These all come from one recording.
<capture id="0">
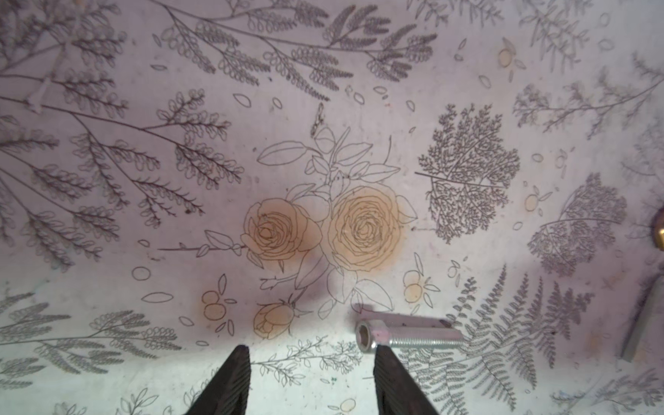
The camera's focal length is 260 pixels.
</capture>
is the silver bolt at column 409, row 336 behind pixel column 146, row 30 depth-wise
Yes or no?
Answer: yes
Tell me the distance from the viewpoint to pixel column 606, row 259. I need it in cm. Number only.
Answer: 17.6
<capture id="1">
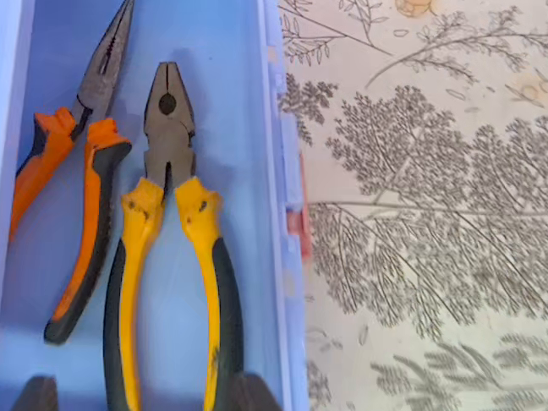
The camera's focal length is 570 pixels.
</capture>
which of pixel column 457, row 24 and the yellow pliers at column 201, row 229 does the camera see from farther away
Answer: pixel column 457, row 24
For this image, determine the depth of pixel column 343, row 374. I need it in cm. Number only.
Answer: 26.8
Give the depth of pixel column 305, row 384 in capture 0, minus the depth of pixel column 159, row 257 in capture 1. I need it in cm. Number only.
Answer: -14.7
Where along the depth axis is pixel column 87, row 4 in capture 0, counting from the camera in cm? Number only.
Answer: 7.7
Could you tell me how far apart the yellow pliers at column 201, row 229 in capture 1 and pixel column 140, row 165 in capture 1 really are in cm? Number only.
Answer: 4.9
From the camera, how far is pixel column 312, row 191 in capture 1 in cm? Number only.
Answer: 28.6
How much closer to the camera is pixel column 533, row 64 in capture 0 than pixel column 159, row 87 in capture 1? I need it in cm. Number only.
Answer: 14.2
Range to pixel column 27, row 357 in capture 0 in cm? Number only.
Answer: 8.6
